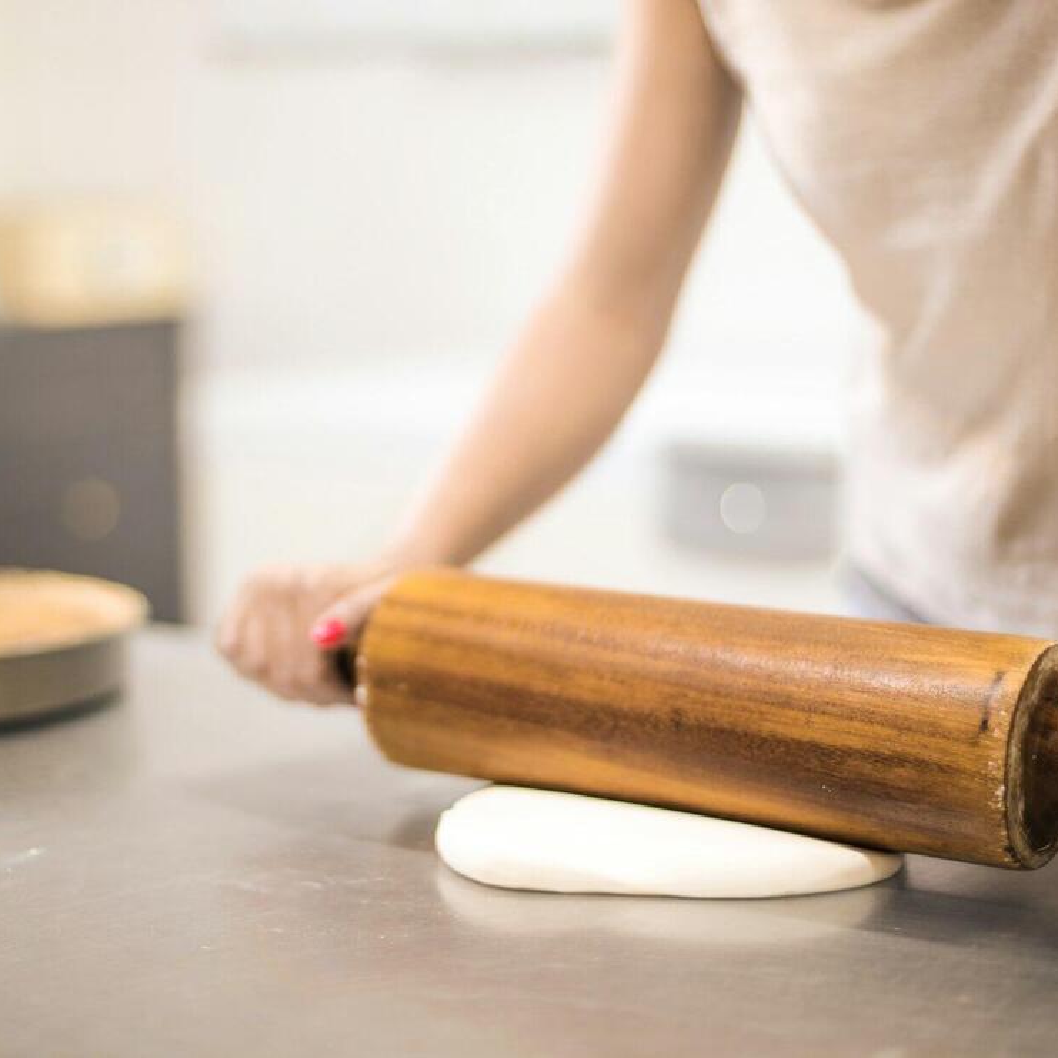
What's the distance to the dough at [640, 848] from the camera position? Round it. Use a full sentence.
The z-distance from the camera to the dough at [640, 848] is 1.2 metres.

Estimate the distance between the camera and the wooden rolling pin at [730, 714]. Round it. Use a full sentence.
The distance between the lens and the wooden rolling pin at [730, 714] is 1.2 metres.

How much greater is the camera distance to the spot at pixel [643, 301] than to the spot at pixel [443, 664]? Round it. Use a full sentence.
From the camera, the spot at pixel [643, 301] is more distant than the spot at pixel [443, 664] by 0.2 metres.

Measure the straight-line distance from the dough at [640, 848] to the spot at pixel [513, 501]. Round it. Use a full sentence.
The distance of the dough at [640, 848] from the spot at pixel [513, 501] is about 0.3 metres.

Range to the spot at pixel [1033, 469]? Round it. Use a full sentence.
From where the picture was taken, the spot at pixel [1033, 469] is about 1.4 metres away.

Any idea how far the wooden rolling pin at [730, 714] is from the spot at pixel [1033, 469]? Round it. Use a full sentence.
The estimated distance from the spot at pixel [1033, 469] to the wooden rolling pin at [730, 714] is 0.3 metres.

